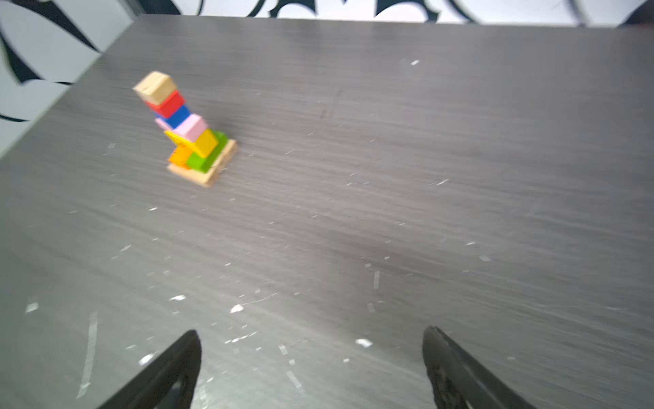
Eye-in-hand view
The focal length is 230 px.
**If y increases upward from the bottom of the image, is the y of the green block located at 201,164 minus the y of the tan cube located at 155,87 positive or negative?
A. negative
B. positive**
A. negative

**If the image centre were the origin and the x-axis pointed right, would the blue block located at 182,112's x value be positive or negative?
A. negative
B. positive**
A. negative

